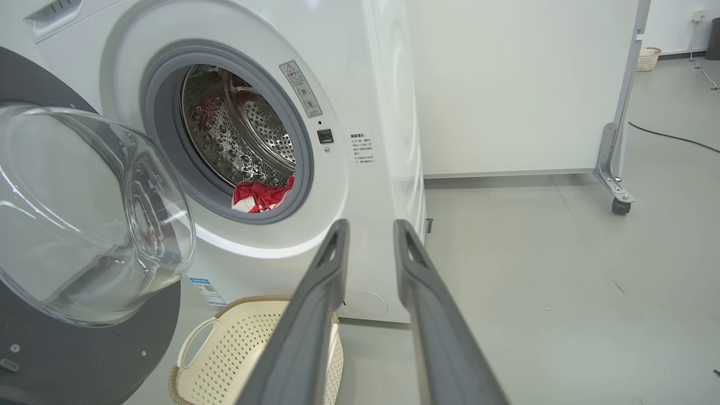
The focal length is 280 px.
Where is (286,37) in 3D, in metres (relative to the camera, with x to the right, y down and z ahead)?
(-0.088, -0.217, 0.326)

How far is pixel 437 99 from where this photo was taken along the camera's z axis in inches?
33.80

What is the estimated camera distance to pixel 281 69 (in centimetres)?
36.6

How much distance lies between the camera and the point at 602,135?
816mm

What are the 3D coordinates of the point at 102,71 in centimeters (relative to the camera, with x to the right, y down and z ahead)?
(-42.9, -24.6, 44.0)

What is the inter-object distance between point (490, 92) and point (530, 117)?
0.149m

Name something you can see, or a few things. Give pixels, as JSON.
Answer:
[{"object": "dark cable", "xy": [669, 138]}]

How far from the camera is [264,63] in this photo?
0.365m

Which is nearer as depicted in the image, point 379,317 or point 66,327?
point 66,327

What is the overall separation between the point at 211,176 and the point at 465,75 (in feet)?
2.422

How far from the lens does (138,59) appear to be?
0.425 m

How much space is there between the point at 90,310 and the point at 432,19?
924 mm

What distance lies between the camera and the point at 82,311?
0.917 ft

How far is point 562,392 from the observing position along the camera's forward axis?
46.0 centimetres

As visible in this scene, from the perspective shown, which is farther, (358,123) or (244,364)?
(244,364)

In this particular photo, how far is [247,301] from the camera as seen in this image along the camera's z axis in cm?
60.0

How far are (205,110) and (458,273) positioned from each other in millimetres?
739

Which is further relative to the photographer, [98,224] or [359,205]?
[359,205]
